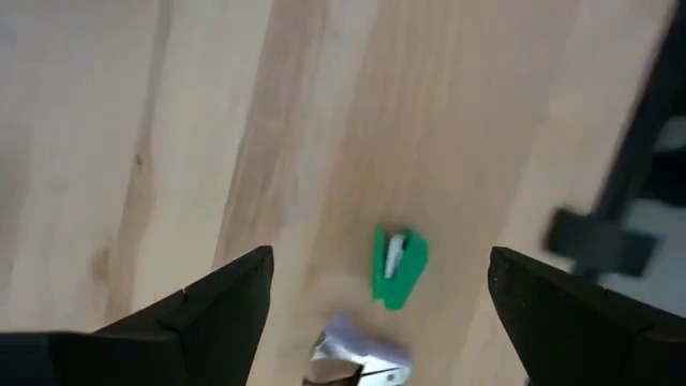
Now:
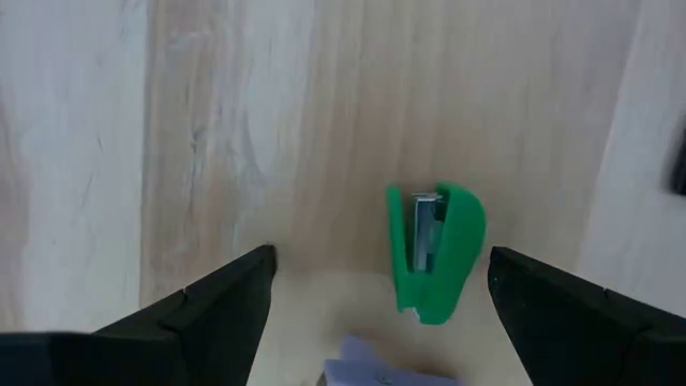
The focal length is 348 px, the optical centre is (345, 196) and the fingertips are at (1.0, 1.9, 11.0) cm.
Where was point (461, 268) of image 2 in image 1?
[412, 277]
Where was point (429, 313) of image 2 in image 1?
[391, 303]
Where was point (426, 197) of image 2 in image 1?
[398, 235]
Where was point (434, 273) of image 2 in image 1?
[396, 279]
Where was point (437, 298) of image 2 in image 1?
[397, 294]
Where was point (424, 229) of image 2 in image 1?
[395, 252]
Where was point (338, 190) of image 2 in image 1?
[346, 219]
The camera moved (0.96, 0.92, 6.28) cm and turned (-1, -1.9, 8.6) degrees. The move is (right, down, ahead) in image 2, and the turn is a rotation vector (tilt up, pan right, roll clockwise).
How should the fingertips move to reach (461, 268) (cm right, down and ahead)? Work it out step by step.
Same point in image 1: (412, 277)
Lens distortion: small
Corrected for the turn = (412, 277) rotated by (1, 1.9, -8.6) degrees = (435, 259)
Shift in x = 435 − 461 = -26 px
Pixels from centre = 435 − 345 = 90 px
Depth = (focal length × move right − pixels from centre × move ahead) / shift = (348 × 0.96 − 90 × 6.28) / (-26) = (334.08 − 565.2) / (-26) = -231.12 / (-26) = 8.9 cm
Right of the camera = (x − centre x) × depth / focal length = (461 − 345) × 8.9 / 348 = 3.0 cm
Down from the camera = (y − centre y) × depth / focal length = (268 − 196) × 8.9 / 348 = 1.8 cm
Offset = (right, down, depth) − fingertips = (3.0, 1.8, 8.9) − (1.0, 1.9, 11.0) = (2.0, -0.1, -2.1) cm
Would the fingertips close on that exact spot? yes
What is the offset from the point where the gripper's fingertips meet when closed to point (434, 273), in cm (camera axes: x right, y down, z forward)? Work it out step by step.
Same point in image 1: (396, 279)
Lens distortion: small
Corrected for the turn = (396, 279) rotated by (1, 1.9, -8.6) degrees = (419, 264)
Shift in x = 419 − 434 = -15 px
Pixels from centre = 419 − 345 = 74 px
Depth = (focal length × move right − pixels from centre × move ahead) / shift = (348 × 0.96 − 74 × 6.28) / (-15) = (334.08 − 464.72) / (-15) = -130.64 / (-15) = 8.7 cm
Right of the camera = (x − centre x) × depth / focal length = (434 − 345) × 8.7 / 348 = 2.2 cm
Down from the camera = (y − centre y) × depth / focal length = (273 − 196) × 8.7 / 348 = 1.9 cm
Offset = (right, down, depth) − fingertips = (2.2, 1.9, 8.7) − (1.0, 1.9, 11.0) = (1.2, 0.0, -2.3) cm
Would the fingertips close on that exact spot? yes
